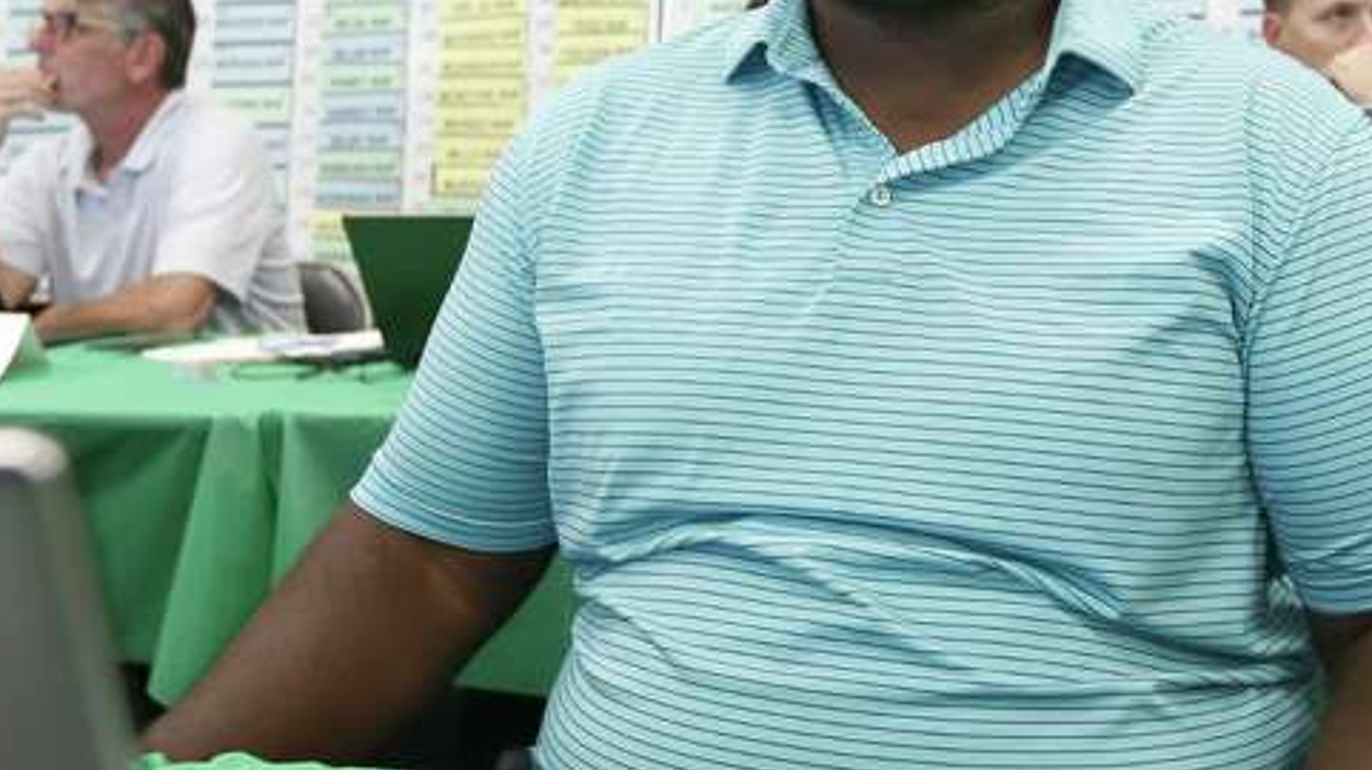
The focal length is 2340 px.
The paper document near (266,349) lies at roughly 2.72 meters from the camera.
